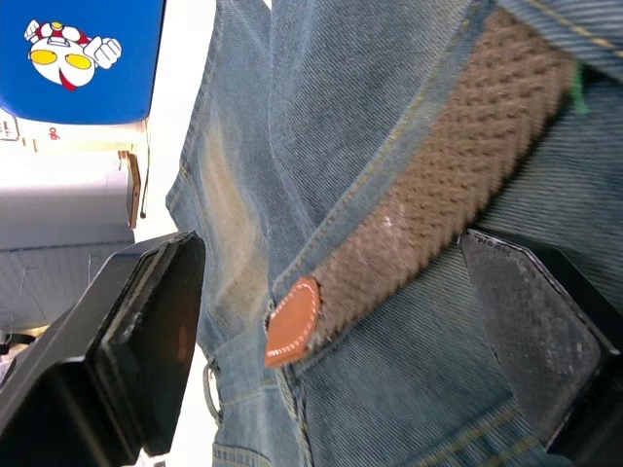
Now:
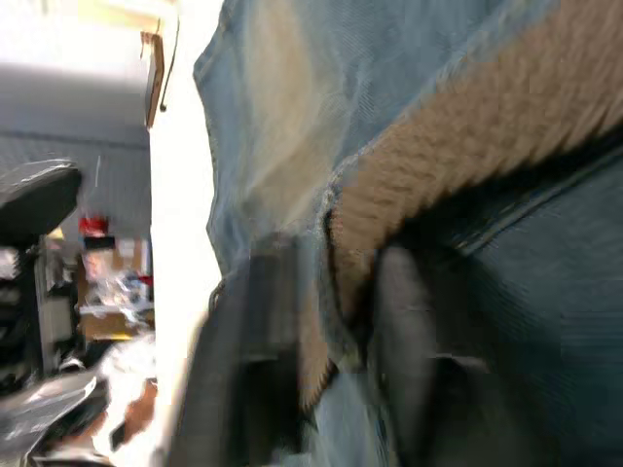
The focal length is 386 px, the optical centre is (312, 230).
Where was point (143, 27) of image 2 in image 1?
[119, 148]
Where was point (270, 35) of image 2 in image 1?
[216, 180]
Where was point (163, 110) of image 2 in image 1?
[143, 217]
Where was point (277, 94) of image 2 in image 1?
[227, 224]
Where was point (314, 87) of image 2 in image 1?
[248, 224]
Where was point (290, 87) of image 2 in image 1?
[234, 220]
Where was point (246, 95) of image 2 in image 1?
[207, 220]
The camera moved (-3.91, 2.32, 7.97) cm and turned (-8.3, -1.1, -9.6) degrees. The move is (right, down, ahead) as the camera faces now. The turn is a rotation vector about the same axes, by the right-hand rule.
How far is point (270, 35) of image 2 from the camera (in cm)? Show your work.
In image 1: (216, 180)
Lens distortion: small
With the camera's turn undone = (216, 180) rotated by (8.3, 1.1, 9.6) degrees = (235, 107)
Shift in y = 107 - 35 = 72 px
Pixels from centre = 107 - 230 = -123 px
Depth = (focal length * move down - pixels from centre * move ahead) / shift = (386 * 2.32 - (-123) * 7.97) / 72 = (895.52 - (-980.31)) / 72 = 1875.83 / 72 = 26.1 cm
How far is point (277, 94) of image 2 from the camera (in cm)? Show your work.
In image 1: (227, 224)
Lens distortion: small
With the camera's turn undone = (227, 224) rotated by (8.3, 1.1, 9.6) degrees = (240, 154)
Shift in y = 154 - 94 = 60 px
Pixels from centre = 154 - 230 = -76 px
Depth = (focal length * move down - pixels from centre * move ahead) / shift = (386 * 2.32 - (-76) * 7.97) / 60 = (895.52 - (-605.72)) / 60 = 1501.24 / 60 = 25.0 cm
